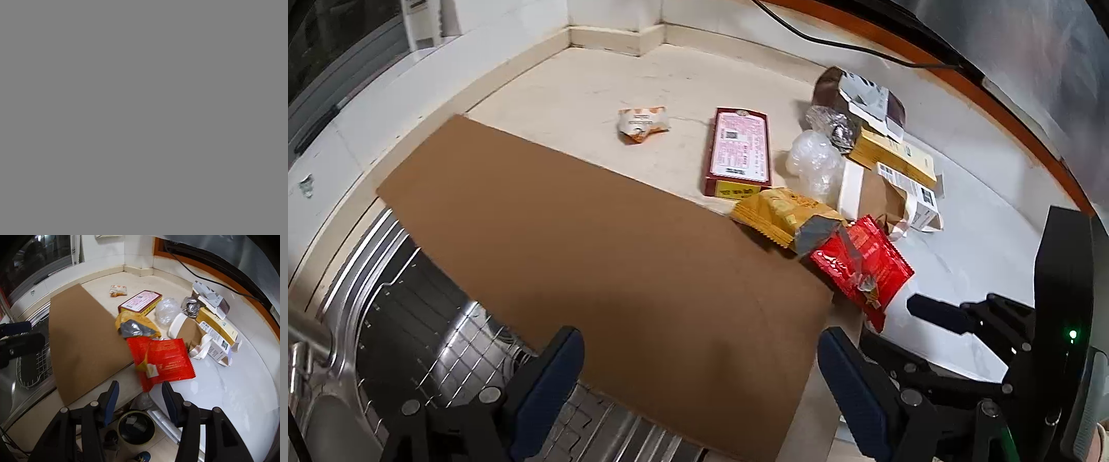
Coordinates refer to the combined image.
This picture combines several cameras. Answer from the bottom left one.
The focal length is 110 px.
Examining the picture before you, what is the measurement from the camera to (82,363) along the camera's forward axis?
6.37 inches

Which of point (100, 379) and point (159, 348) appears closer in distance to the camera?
point (100, 379)

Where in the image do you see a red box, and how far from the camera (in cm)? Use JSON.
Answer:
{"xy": [140, 302], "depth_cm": 23.1}

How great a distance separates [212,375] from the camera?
0.171 metres

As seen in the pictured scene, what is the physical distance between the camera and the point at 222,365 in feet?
0.603

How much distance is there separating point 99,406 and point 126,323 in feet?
0.409

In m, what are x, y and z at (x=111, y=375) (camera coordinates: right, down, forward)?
(-0.043, 0.031, 0.154)

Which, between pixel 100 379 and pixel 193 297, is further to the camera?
pixel 193 297

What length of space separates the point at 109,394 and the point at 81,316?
9.01 inches

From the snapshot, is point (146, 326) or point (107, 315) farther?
point (107, 315)

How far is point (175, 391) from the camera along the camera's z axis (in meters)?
0.157

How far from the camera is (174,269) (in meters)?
0.345

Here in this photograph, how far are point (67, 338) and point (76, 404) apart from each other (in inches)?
5.53

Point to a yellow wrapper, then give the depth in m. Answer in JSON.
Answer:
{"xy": [138, 325], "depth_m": 0.162}

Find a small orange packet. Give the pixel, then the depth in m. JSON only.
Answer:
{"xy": [118, 290], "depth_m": 0.271}

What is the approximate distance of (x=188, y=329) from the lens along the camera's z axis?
6.95 inches

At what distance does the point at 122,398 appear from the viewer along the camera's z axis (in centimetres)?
14.5

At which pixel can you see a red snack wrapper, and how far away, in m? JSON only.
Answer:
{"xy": [163, 359], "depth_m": 0.163}

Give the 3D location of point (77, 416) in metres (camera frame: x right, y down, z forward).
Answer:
(-0.049, 0.049, 0.062)

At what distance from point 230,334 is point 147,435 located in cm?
72.2

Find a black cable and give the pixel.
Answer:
[216,282]

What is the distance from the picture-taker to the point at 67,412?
6.0 centimetres

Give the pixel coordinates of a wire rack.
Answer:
(35, 368)
